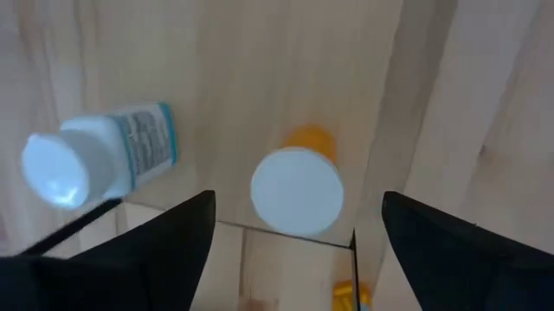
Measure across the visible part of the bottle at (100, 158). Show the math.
Actual span ≈ 4.7 cm
Edges: (89, 116), (111, 197)
Apparent span = √((111 − 89)² + (197 − 116)²) = 84 px
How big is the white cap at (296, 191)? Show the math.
Actual span ≈ 4.7 cm
Edges: (251, 191), (343, 191)
Apparent span = 343 − 251 = 92 px
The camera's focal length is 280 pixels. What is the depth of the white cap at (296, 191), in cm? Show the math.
Depth = focal length × actual span ÷ apparent span = 280 × 4.7 ÷ 92 = 14.3 cm
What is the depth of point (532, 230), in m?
0.238
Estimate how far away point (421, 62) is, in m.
0.207
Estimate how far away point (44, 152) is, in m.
0.142
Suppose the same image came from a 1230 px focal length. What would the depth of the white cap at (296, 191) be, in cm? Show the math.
Depth = focal length × actual span ÷ apparent span = 1230 × 4.7 ÷ 92 = 62.8 cm
